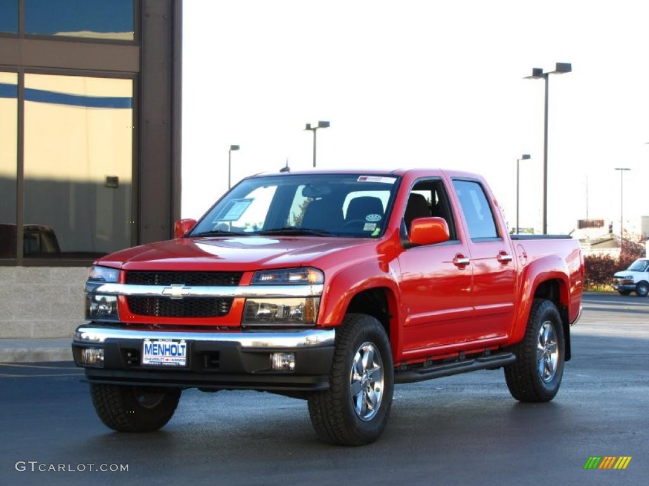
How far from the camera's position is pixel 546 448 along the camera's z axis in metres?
7.70

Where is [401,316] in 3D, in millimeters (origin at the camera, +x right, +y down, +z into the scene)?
(537, 515, 8242)

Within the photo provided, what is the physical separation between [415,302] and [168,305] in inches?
73.4

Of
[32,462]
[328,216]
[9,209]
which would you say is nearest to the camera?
[32,462]

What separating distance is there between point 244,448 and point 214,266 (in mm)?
1207

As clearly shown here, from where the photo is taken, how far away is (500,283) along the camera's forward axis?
31.7ft

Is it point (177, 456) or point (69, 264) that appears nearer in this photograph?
point (177, 456)

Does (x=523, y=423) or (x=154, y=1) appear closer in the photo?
(x=523, y=423)

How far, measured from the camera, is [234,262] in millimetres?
7414

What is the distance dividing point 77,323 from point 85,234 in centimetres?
137

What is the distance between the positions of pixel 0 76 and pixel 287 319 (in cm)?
1114

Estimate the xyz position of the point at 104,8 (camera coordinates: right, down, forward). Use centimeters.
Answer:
(-326, -349, 1755)

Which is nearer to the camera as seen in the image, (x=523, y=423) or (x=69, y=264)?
(x=523, y=423)

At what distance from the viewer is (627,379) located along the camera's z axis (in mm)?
12258

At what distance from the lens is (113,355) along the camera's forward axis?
7.51m

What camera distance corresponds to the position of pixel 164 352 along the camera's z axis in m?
7.35

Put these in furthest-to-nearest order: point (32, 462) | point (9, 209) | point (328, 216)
point (9, 209) > point (328, 216) > point (32, 462)

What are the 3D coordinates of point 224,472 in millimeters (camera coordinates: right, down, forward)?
(-570, 1311, 6746)

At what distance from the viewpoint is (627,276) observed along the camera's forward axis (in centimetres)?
5172

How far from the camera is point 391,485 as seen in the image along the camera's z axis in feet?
21.0

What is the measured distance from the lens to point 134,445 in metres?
7.82

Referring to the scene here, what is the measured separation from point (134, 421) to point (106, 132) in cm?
1002

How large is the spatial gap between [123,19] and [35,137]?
2.21 m
